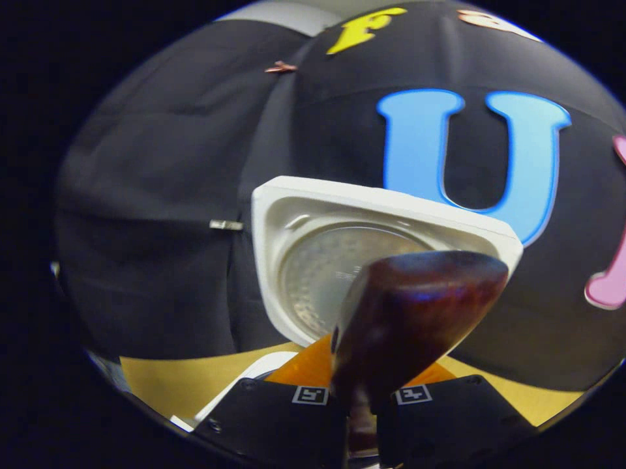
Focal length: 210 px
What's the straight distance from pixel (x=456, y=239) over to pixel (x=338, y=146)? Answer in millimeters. 387 millimeters
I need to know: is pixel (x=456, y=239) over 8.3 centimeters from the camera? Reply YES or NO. YES
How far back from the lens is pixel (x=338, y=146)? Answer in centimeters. 43.6 centimeters
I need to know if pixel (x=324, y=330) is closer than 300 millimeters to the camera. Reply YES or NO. YES
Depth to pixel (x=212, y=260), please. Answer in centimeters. 59.9 centimeters
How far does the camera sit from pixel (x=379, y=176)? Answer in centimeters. 37.0 centimeters
